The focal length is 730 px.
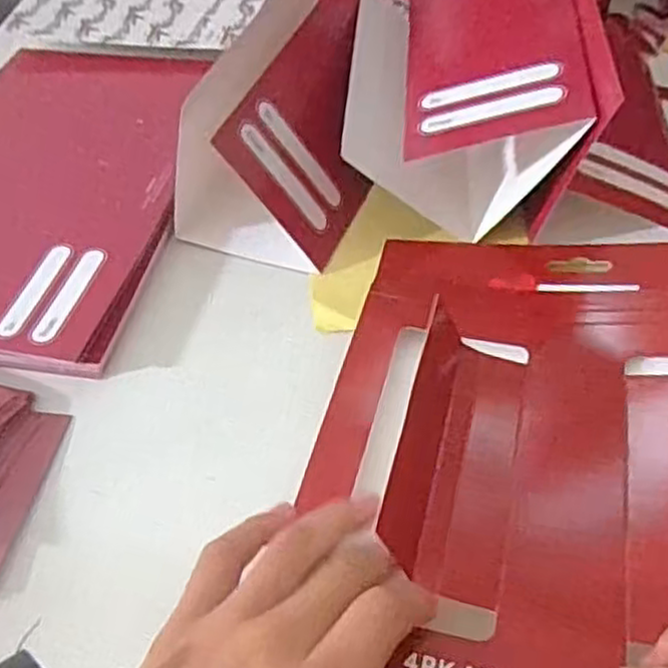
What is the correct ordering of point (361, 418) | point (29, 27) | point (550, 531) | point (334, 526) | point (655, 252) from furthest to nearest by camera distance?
point (29, 27), point (655, 252), point (361, 418), point (550, 531), point (334, 526)

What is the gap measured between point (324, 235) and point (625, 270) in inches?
5.87

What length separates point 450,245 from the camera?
399 mm

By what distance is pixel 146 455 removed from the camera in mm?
321

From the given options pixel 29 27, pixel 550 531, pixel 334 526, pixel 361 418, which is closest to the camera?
pixel 334 526

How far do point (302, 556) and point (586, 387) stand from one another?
0.154m

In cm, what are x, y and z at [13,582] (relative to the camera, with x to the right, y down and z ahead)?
(-12.9, 10.0, 27.8)

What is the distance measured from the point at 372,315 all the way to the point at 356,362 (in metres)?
0.033

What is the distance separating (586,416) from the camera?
30.2cm

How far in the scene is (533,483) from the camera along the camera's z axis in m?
0.277

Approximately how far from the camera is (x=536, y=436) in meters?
0.294

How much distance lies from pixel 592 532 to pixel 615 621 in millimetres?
35

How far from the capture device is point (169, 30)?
51.8 centimetres

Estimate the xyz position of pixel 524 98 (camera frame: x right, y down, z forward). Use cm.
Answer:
(8.8, -10.8, 36.7)

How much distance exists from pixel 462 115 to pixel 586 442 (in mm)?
171

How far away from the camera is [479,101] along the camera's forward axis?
1.232 ft

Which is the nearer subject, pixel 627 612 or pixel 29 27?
pixel 627 612

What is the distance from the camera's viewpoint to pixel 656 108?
1.541 ft

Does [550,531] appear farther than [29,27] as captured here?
No

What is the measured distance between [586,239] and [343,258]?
0.123m

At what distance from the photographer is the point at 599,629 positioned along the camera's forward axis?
232mm

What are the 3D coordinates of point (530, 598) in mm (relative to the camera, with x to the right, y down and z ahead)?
(65, 89, 240)

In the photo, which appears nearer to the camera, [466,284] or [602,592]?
[602,592]
